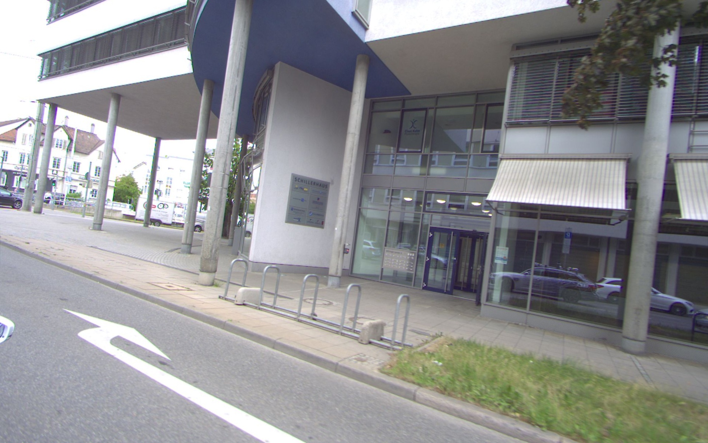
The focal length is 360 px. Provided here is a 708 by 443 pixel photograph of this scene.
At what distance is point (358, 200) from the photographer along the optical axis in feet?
48.8

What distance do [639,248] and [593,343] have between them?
2.18m

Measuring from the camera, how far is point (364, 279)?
14.4m

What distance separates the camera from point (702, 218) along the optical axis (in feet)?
21.6

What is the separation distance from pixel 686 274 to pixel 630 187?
5167mm

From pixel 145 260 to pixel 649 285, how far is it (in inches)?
538

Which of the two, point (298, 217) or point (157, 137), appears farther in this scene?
point (157, 137)

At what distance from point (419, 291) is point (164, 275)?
8.12 m

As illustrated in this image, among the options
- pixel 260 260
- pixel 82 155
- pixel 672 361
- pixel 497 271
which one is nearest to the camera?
pixel 672 361

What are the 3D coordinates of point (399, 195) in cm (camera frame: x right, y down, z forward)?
(182, -144, 1504)

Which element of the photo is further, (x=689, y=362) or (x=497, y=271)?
(x=497, y=271)

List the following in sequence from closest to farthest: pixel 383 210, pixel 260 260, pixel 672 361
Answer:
pixel 672 361
pixel 260 260
pixel 383 210

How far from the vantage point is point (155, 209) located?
114ft

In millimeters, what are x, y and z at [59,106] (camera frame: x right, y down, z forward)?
(-18497, -7507, 22693)

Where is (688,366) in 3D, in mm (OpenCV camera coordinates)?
(6428, 2504, 7026)

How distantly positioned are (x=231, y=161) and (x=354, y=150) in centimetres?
387

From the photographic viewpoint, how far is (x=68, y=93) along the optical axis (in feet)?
66.7

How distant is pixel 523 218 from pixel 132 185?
285 feet

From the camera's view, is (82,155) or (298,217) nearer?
(298,217)

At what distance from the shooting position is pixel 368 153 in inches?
638

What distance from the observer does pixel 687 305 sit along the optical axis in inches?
444

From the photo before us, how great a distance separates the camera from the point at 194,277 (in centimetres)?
968

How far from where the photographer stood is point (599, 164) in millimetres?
8299
